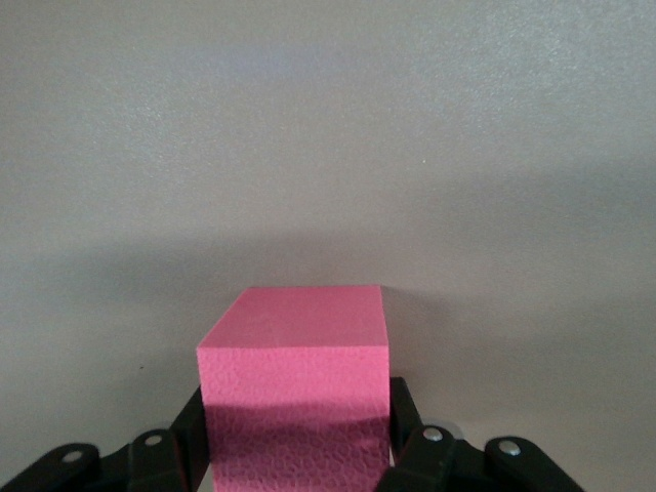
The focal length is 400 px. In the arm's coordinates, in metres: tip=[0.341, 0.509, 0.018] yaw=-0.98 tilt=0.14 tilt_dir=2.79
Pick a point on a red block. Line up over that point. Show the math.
Red block: at (295, 405)
Where the gripper would land: (304, 392)
Gap right in the image ≈ 0.003 m
Gap up in the image ≈ 0.017 m, after correcting for the viewing angle (in raw pixels, the point is below the landing spot)
Image right, in the arm's axes = (cos(yaw), sin(yaw)) = (cos(-0.98), sin(-0.98)) = (0.557, -0.830)
Image up, in the arm's axes = (-sin(yaw), cos(yaw)) = (0.830, 0.557)
Move = gap right × image right + gap up × image up = 0.003 × (0.557, -0.830) + 0.017 × (0.830, 0.557) = (0.016, 0.007) m
New position = tip + move = (0.341, 0.509) + (0.016, 0.007) = (0.357, 0.516) m
Distance to move = √(0.016² + 0.007²) = 0.017 m
Already lined up (within 0.02 m)? 0.017 < 0.02, so yes
